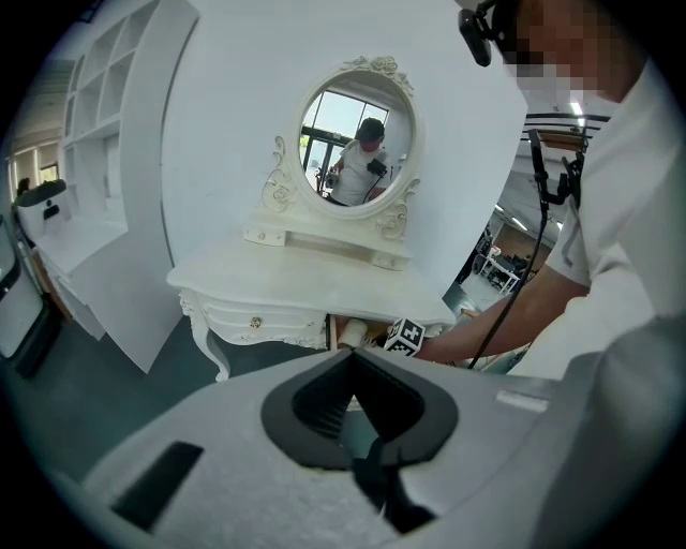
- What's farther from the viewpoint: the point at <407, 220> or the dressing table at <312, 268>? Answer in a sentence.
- I'd go with the point at <407, 220>.
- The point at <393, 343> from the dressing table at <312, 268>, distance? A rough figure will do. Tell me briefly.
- Looks like 38 cm.
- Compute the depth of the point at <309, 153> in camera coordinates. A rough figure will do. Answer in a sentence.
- The camera is 57 cm from the point at <309, 153>.
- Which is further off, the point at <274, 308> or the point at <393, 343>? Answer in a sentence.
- It's the point at <274, 308>.
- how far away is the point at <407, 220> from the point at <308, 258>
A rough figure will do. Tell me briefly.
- Just about 52 cm.
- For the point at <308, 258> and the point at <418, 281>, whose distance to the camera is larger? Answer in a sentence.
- My answer is the point at <418, 281>.
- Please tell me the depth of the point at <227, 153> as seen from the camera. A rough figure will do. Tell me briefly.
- Approximately 51 cm.
